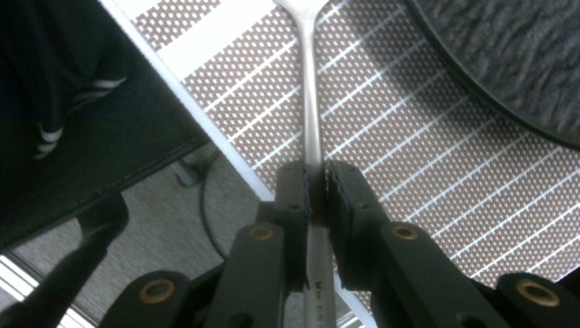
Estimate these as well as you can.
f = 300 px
1. How far apart are the striped mat seen at column 423, row 164 and the fork seen at column 311, row 103 in real space, point to point?
A. 1.5 cm B. 3.3 cm C. 2.2 cm D. 4.8 cm
D
2. Work out how far the fork seen at column 311, row 103 is from the camera's viewpoint.
A. 10.1 cm B. 3.5 cm C. 17.1 cm D. 5.9 cm
A
3. How far off is the striped mat seen at column 423, row 164 from whoever took this picture?
A. 6.3 cm B. 2.0 cm C. 11.1 cm D. 3.6 cm
C
